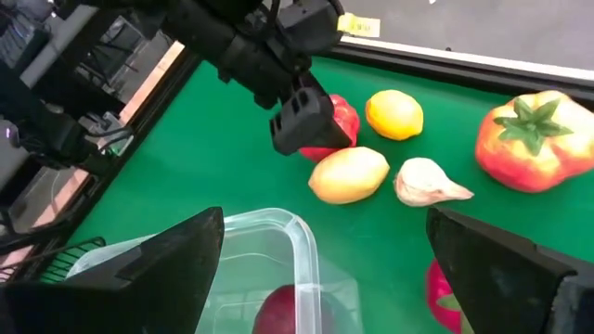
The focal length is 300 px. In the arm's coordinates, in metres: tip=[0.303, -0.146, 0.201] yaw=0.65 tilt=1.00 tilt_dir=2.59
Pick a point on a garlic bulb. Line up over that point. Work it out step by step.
Garlic bulb: pixel (428, 181)
Where the gripper would land: (428, 295)
Offset right in the picture ~ 0.025 m
Offset up in the picture ~ 0.087 m
Picture right, in the arm's axes = (cos(yaw), sin(yaw)) = (cos(0.65), sin(0.65)) = (0.796, 0.605)
Picture up, in the arm's axes = (-sin(yaw), cos(yaw)) = (-0.605, 0.796)
Move = offset right * picture right + offset up * picture up = 0.025 * (0.796, 0.605) + 0.087 * (-0.605, 0.796) = (-0.033, 0.084) m
Target = tip + move = (0.303, -0.146) + (-0.033, 0.084) = (0.270, -0.062) m
Length of the move = sqrt((-0.033)**2 + 0.084**2) = 0.090 m
Lined up before the move (within 0.02 m)? 0.090 >= 0.02, so no
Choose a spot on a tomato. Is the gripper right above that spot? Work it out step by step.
Tomato: pixel (536, 140)
Where the gripper would land: (428, 295)
Offset right in the picture ~ 0.105 m
Offset up in the picture ~ 0.090 m
Picture right, in the arm's axes = (cos(yaw), sin(yaw)) = (cos(0.65), sin(0.65)) = (0.796, 0.605)
Picture up, in the arm's axes = (-sin(yaw), cos(yaw)) = (-0.605, 0.796)
Move = offset right * picture right + offset up * picture up = 0.105 * (0.796, 0.605) + 0.090 * (-0.605, 0.796) = (0.029, 0.135) m
Target = tip + move = (0.303, -0.146) + (0.029, 0.135) = (0.332, -0.011) m
Length of the move = sqrt(0.029**2 + 0.135**2) = 0.138 m
Lined up (within 0.02 m)? 0.138 >= 0.02, so no
